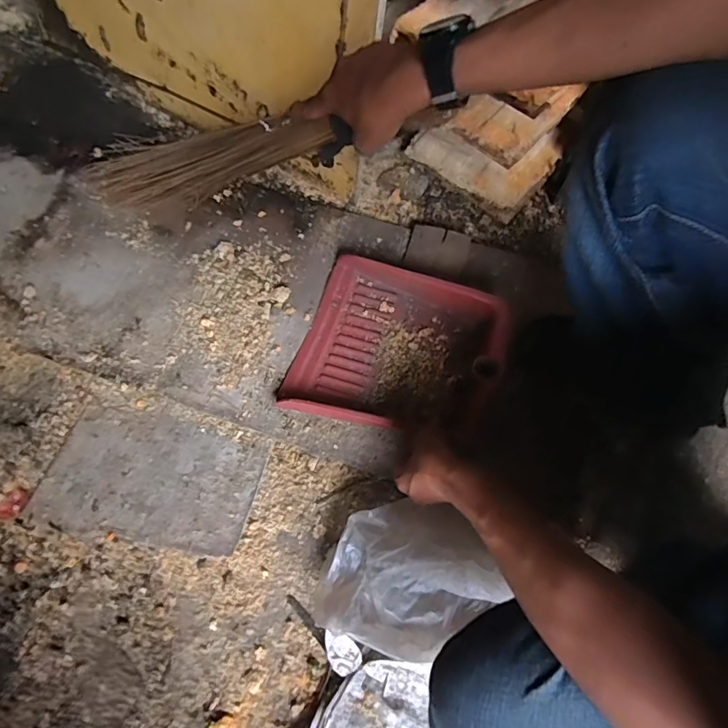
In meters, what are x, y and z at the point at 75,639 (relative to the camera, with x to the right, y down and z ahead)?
(-0.328, 0.313, 0.548)

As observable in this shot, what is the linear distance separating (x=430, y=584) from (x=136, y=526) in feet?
1.185

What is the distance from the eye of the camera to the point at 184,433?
2.132 ft

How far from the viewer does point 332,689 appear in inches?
20.31

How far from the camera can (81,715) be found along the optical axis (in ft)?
1.722

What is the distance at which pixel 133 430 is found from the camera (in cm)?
64.9

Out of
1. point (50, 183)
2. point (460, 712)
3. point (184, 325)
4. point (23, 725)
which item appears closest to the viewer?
point (460, 712)

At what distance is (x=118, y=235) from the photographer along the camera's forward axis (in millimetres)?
800

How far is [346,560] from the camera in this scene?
549mm

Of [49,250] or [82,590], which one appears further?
[49,250]

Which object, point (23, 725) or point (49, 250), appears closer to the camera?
point (23, 725)

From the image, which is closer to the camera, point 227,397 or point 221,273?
point 227,397

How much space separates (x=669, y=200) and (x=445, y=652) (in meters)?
0.359

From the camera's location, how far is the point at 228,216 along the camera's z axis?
0.809 meters

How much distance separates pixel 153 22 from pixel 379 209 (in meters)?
0.492

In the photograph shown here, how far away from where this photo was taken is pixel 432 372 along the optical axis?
2.200 feet

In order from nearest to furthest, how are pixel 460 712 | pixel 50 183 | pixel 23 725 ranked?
pixel 460 712 → pixel 23 725 → pixel 50 183

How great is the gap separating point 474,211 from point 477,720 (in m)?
0.736

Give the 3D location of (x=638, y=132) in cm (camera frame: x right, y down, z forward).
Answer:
(17.5, -14.8, 29.5)

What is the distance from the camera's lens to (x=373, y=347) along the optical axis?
696 millimetres

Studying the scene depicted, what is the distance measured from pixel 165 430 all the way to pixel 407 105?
1.676 ft

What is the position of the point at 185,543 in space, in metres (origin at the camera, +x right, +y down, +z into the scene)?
(-0.214, 0.215, 0.574)

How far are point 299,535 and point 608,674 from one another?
40.7 centimetres
